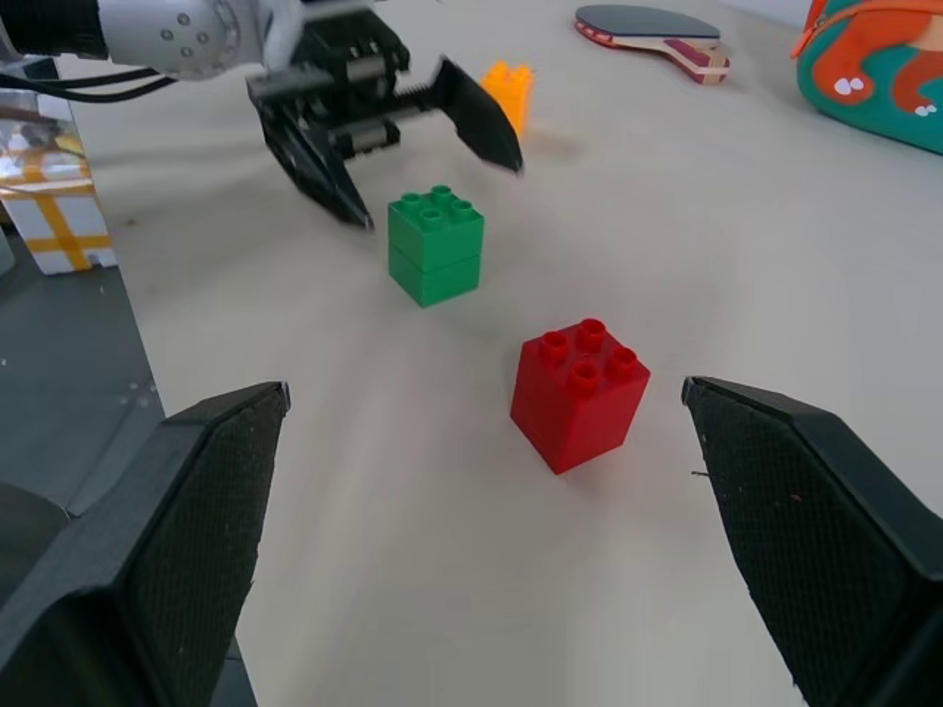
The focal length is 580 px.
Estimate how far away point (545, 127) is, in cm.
42.2
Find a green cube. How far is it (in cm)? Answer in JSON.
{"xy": [436, 229], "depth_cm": 24.4}
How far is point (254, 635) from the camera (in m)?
0.15
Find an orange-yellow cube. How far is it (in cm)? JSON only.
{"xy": [509, 84], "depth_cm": 37.5}
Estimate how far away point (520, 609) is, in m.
0.16
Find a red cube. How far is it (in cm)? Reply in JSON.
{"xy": [581, 382], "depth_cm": 17.7}
